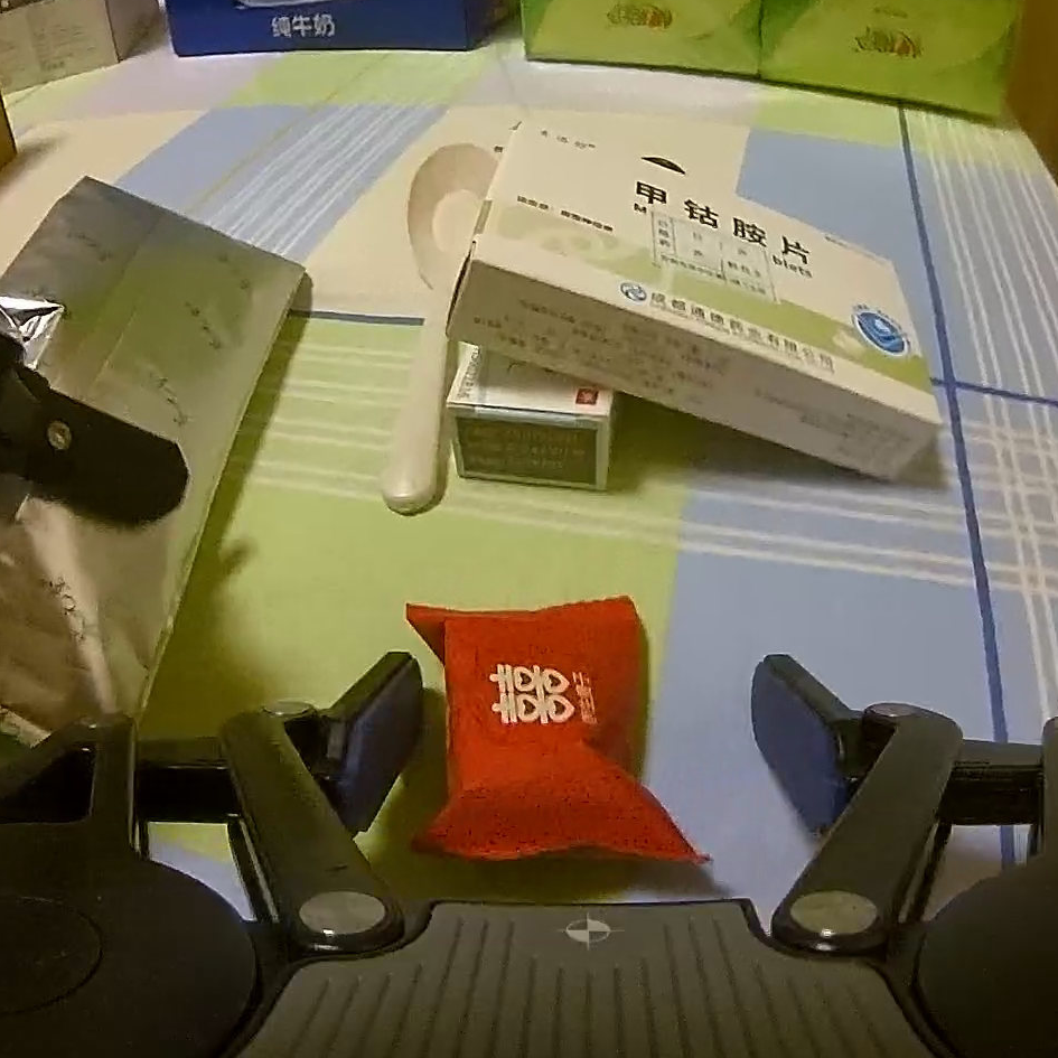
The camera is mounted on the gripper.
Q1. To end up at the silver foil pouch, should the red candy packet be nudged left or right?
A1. Left

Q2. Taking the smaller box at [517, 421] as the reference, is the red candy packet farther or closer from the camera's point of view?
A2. Closer

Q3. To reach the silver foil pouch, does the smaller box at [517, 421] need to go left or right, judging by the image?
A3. Left

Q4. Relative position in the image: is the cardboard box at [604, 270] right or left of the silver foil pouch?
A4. Right

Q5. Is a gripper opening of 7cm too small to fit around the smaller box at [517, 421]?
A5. No

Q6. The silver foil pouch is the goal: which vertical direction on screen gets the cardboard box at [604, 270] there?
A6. Down

